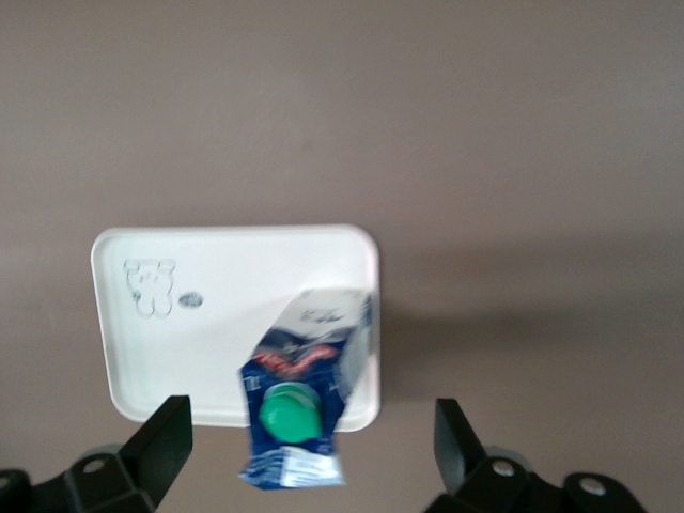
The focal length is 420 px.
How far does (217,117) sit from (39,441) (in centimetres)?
44.6

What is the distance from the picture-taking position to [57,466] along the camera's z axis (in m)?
0.501

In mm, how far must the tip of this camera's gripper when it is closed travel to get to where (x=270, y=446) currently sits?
93

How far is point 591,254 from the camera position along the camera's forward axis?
386 millimetres

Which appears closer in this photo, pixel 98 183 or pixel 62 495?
pixel 62 495

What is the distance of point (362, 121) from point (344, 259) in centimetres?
13.3

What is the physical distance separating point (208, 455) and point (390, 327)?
0.262m

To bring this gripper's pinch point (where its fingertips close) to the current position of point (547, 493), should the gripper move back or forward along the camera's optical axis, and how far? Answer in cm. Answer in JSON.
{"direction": "back", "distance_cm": 6.2}

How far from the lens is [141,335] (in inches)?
17.79

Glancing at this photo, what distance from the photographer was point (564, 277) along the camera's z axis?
393 millimetres

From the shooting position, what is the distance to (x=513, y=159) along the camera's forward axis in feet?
1.249

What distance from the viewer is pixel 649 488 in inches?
16.45

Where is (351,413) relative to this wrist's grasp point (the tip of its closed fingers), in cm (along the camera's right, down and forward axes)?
(1.7, 10.2, 26.7)

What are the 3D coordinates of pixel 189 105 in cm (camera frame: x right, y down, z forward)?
(-15.4, -15.2, 40.8)

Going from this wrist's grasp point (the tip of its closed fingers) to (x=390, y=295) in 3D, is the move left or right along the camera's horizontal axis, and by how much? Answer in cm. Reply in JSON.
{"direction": "right", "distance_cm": 5.7}

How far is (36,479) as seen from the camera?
50.8 centimetres

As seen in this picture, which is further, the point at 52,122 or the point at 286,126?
the point at 52,122

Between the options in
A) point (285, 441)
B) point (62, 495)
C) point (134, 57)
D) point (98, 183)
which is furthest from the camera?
point (98, 183)

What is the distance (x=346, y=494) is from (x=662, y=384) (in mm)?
344

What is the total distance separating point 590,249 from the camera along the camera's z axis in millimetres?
385

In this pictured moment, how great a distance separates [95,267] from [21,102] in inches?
7.41

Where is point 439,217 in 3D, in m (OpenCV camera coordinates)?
(0.091, -0.039, 0.398)

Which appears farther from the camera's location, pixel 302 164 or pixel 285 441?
pixel 302 164

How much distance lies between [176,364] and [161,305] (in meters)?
0.069

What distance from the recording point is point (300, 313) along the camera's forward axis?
0.349 m

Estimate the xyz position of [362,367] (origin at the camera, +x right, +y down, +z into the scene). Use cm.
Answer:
(1.7, 10.0, 38.0)

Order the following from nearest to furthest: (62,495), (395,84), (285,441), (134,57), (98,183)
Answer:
(62,495) → (285,441) → (395,84) → (134,57) → (98,183)
